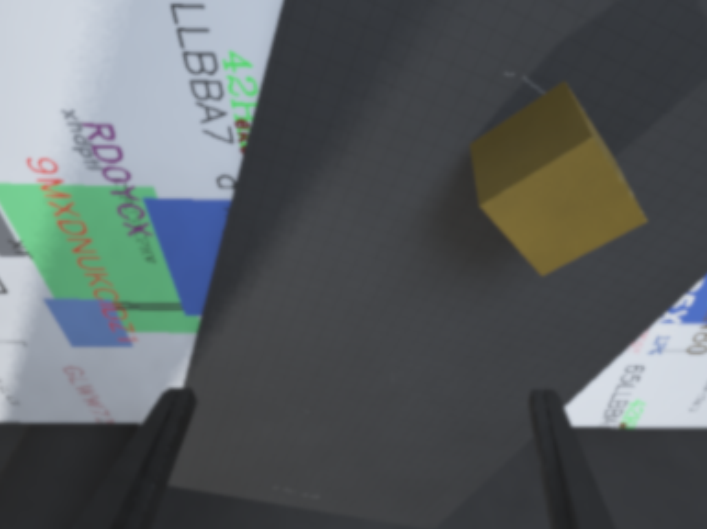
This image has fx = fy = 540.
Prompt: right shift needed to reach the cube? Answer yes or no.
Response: Yes.

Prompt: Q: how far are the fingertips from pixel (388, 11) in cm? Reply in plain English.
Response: The gap from the gripper tips to pixel (388, 11) is around 13.3 cm.

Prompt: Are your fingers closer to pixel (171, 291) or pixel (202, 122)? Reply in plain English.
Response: Comparing pixel (171, 291) with pixel (202, 122), the fingertips are nearer to pixel (202, 122).

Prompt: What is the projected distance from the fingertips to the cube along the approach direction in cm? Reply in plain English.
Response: The approach depth from the fingertips to the cube is about 8.7 cm.

